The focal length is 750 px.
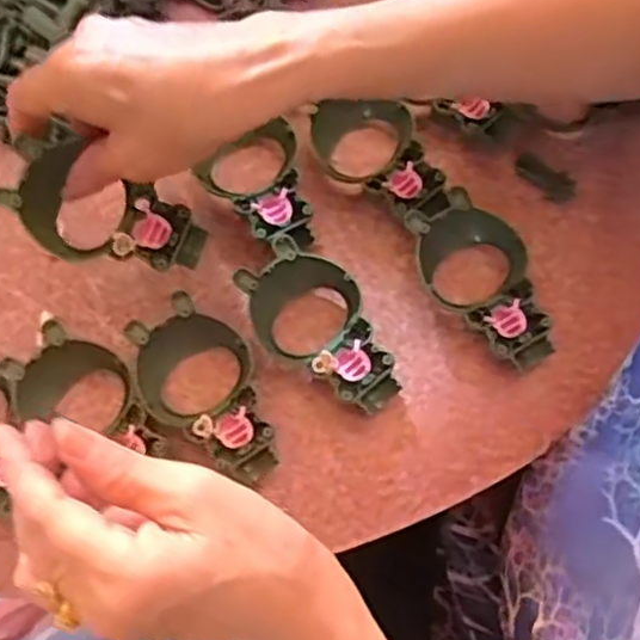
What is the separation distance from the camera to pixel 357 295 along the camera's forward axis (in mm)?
404

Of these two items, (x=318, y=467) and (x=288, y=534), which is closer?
(x=288, y=534)

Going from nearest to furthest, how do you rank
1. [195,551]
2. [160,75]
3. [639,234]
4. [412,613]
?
[195,551]
[160,75]
[639,234]
[412,613]

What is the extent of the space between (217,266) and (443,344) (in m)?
0.136

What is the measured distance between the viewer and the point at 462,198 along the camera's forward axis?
0.417 meters

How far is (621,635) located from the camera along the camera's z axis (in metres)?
0.277

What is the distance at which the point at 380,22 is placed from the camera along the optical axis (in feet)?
1.035

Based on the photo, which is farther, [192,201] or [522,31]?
[192,201]

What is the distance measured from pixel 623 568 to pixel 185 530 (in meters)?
0.168

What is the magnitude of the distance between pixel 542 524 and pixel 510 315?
0.114 m

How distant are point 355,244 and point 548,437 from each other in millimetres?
152

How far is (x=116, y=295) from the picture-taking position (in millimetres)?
424

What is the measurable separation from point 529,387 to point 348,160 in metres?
0.169

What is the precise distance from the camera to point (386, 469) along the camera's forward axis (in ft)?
1.303

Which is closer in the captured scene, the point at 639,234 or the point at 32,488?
the point at 32,488

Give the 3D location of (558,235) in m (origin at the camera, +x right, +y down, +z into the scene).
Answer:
(0.139, -0.049, 0.436)

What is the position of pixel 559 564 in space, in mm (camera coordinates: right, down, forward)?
(109, 111, 339)

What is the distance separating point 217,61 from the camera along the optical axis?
12.05 inches

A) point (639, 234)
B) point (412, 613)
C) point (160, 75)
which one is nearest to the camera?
point (160, 75)

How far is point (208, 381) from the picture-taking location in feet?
1.349

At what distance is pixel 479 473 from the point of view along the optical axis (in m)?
0.396

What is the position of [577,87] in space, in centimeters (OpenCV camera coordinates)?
(12.9, -11.6, 37.4)

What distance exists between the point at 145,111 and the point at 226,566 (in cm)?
18.7
